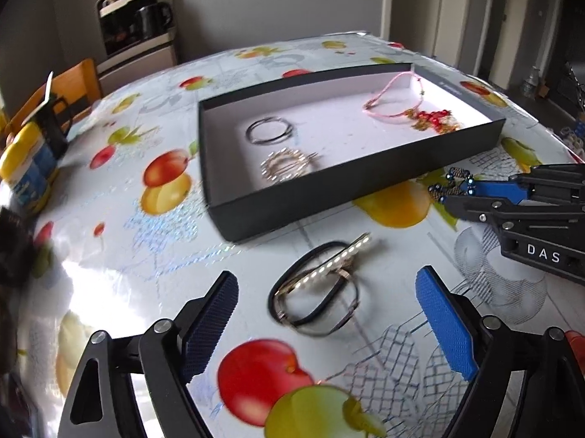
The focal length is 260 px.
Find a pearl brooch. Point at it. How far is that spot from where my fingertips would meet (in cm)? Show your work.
Where the fingertips would meet: pixel (327, 271), depth ≈ 13.1 cm
Pearl brooch: pixel (286, 164), depth ≈ 21.9 cm
Forward = object depth - fingertip depth = 21.9 - 13.1 = 8.8 cm
Right of the fingertips ≈ -3.6 cm
Down from the fingertips ≈ -7.0 cm
Distance = √(forward² + right² + down²) = √(8.8² + (-3.6)² + (-7.0)²) = 11.8 cm
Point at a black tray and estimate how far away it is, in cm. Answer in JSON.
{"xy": [361, 184], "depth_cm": 18.5}
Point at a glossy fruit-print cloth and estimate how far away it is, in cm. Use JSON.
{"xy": [261, 382], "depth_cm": 11.0}
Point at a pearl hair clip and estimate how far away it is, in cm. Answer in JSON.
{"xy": [332, 262], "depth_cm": 15.2}
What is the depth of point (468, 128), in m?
0.196
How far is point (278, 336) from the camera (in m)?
0.129
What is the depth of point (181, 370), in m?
0.056
